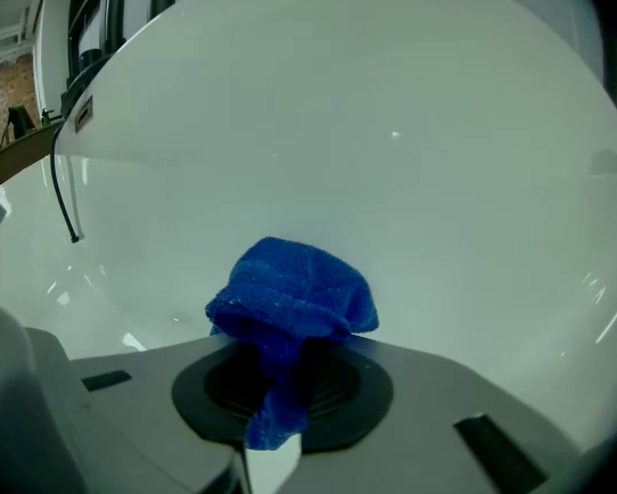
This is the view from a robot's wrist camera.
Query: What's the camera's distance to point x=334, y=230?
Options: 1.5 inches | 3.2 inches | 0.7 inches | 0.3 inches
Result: 3.2 inches
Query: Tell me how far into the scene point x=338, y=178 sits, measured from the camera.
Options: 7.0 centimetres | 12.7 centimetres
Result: 7.0 centimetres
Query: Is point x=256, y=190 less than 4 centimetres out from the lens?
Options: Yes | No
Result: No
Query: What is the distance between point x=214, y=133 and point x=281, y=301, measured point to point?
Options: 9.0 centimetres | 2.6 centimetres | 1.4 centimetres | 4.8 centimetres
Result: 9.0 centimetres
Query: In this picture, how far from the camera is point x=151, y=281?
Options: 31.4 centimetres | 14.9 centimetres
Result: 14.9 centimetres
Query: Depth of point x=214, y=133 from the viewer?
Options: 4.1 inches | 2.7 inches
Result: 2.7 inches
